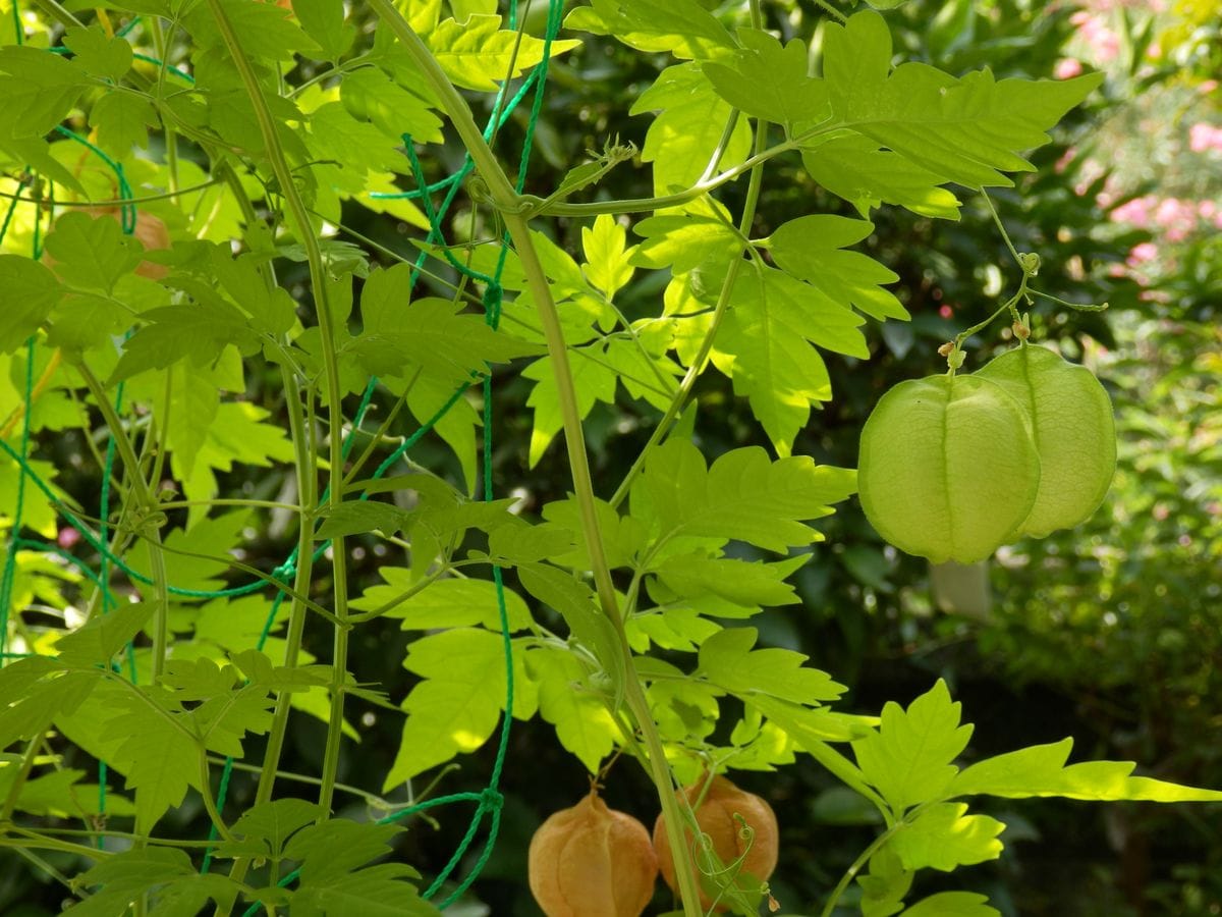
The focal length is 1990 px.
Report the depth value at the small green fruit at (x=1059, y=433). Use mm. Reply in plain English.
The depth of the small green fruit at (x=1059, y=433) is 322 mm.
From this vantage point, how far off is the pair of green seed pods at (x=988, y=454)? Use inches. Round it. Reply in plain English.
The pair of green seed pods at (x=988, y=454) has a depth from the camera of 12 in.
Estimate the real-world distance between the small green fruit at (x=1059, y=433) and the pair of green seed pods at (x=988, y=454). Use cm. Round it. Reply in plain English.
As the crow flies, the small green fruit at (x=1059, y=433) to the pair of green seed pods at (x=988, y=454) is 2 cm.
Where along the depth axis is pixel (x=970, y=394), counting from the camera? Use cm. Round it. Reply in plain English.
Pixel (x=970, y=394) lies at roughly 32 cm from the camera.
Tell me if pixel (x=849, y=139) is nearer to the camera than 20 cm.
No.
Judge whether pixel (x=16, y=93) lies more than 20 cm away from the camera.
Yes.
